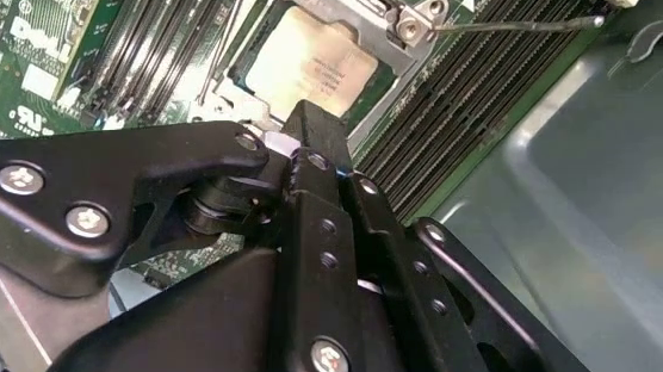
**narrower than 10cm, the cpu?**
Yes

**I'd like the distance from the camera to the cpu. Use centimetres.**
19.0cm

